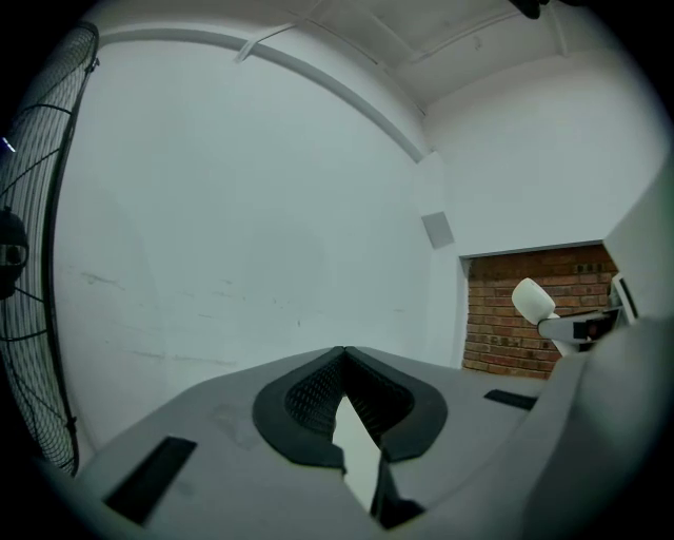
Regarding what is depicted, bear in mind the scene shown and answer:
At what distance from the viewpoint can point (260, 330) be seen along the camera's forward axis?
0.358 meters

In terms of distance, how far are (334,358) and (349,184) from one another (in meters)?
0.610

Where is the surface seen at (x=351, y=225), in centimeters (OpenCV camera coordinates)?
(4.1, -16.2, 55.4)

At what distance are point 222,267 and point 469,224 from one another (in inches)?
46.75

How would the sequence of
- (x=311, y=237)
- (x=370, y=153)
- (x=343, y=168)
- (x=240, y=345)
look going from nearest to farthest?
(x=240, y=345) < (x=311, y=237) < (x=343, y=168) < (x=370, y=153)

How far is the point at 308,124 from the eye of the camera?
47.1 centimetres

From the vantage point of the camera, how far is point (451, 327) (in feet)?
2.475

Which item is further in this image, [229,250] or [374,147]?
[374,147]

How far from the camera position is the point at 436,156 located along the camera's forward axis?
840 millimetres

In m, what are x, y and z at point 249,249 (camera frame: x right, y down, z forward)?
(-0.223, -0.051, 0.357)

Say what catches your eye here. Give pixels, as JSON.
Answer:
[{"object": "fan", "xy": [534, 299]}]

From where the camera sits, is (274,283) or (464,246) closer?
(274,283)

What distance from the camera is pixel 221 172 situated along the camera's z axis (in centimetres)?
31.6

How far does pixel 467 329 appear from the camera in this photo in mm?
821

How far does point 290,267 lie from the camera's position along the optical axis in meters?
0.417

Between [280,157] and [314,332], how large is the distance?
539 millimetres

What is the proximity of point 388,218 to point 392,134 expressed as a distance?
2.028ft

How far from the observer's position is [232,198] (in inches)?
13.17
